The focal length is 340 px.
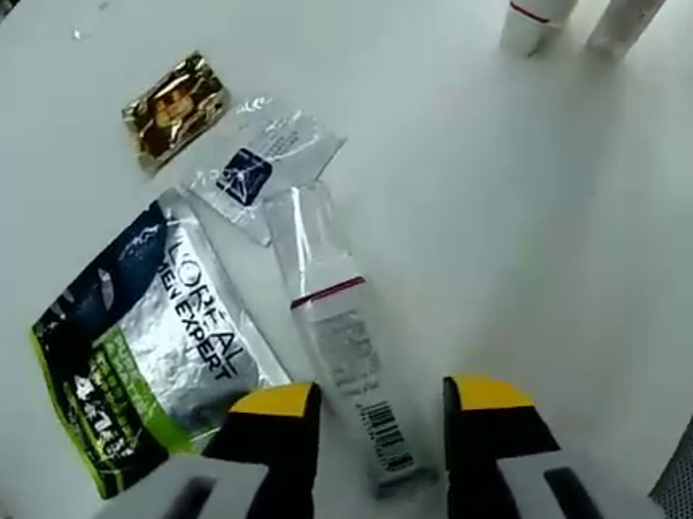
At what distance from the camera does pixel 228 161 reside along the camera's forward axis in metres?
0.157

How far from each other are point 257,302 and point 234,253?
24 mm

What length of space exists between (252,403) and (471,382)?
0.068 meters

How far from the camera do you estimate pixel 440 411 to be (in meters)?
0.130

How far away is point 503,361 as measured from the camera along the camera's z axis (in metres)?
0.131

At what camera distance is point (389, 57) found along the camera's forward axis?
0.163 m

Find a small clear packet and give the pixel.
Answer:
(258,166)

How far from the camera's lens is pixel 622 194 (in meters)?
0.139

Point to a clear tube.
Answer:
(339,342)

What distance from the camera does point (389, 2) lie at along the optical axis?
172mm

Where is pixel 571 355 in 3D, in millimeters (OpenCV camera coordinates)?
(102, 47, 128)

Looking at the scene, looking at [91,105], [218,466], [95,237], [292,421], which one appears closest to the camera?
[218,466]

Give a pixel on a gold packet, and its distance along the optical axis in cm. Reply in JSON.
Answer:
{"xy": [174, 108], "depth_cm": 16.6}

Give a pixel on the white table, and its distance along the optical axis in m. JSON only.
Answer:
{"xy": [394, 49], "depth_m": 0.164}

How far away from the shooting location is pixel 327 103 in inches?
6.27

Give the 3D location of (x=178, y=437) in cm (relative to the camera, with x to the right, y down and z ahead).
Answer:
(-8.1, 8.7, 13.2)

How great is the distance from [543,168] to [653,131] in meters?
0.110

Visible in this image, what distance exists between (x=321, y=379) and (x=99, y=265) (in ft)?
0.449

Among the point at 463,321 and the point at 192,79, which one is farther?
the point at 192,79

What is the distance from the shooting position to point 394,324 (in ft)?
0.454
